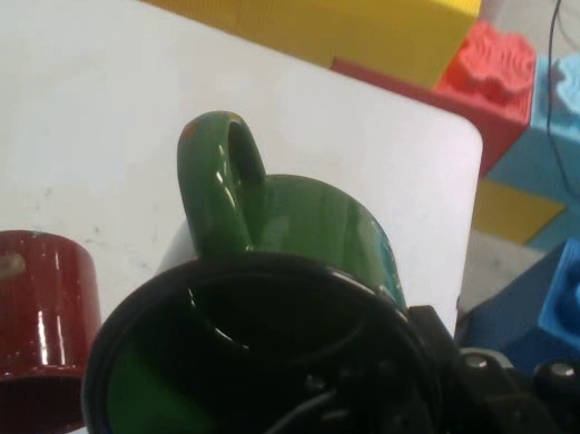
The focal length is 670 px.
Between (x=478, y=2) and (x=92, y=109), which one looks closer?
(x=92, y=109)

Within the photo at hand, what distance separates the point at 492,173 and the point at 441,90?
19.9 centimetres

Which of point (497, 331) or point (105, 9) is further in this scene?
point (497, 331)

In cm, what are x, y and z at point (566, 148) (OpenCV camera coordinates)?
(41.4, -10.3, 102.4)

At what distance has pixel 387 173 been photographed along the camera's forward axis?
1.939 feet

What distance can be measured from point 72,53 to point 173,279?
1.600 ft

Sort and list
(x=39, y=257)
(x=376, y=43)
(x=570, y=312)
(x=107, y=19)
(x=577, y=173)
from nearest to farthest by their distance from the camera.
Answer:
1. (x=39, y=257)
2. (x=107, y=19)
3. (x=570, y=312)
4. (x=376, y=43)
5. (x=577, y=173)

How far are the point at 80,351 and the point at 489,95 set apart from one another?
2.657 ft

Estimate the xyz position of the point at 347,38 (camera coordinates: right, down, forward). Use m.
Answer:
(0.082, -0.253, 0.963)

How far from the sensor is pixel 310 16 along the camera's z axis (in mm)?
948

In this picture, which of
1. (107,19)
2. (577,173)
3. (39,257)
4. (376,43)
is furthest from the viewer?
(577,173)

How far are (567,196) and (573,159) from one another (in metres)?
0.097

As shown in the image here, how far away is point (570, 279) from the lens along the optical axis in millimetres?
873

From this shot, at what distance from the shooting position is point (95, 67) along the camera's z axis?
1.893 ft

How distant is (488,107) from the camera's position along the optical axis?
3.277 ft

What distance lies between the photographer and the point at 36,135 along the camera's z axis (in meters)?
0.534

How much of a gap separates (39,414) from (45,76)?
291 mm

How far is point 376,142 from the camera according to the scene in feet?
1.983

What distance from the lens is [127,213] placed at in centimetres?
51.9

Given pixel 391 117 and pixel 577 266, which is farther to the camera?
pixel 577 266

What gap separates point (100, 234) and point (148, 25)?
8.43 inches

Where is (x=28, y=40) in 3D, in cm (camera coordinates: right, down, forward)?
(-22.0, -14.9, 57.5)

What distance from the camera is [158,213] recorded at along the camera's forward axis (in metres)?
0.525
